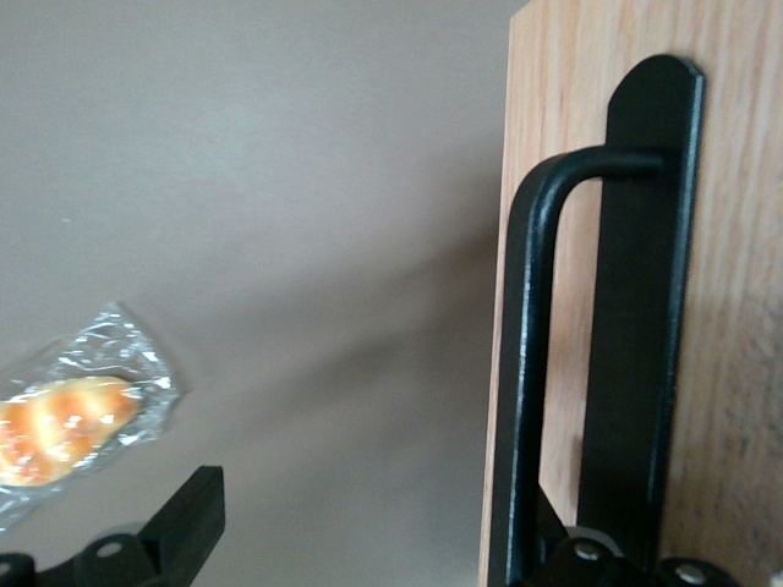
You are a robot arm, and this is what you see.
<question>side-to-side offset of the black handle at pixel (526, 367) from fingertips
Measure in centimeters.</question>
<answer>3.8 to the right</answer>
